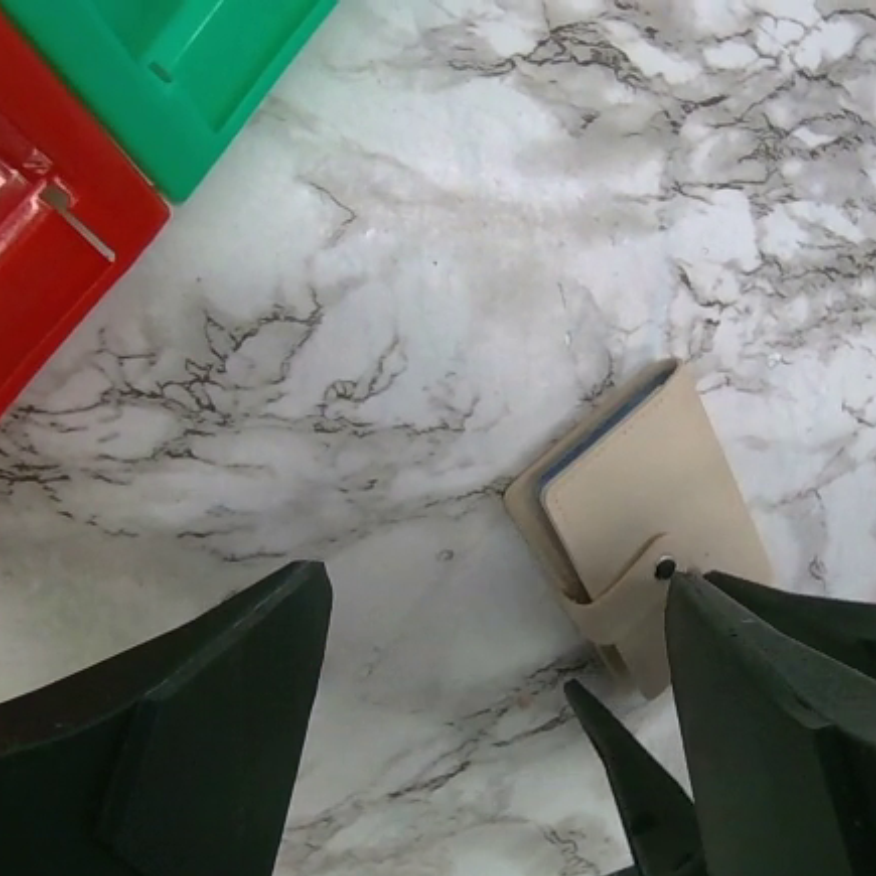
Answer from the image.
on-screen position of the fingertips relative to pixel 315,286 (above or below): Below.
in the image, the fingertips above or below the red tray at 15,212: Below.
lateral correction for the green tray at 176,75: Left.
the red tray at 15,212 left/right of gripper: Left.
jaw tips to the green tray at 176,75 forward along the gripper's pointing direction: 0.071 meters.
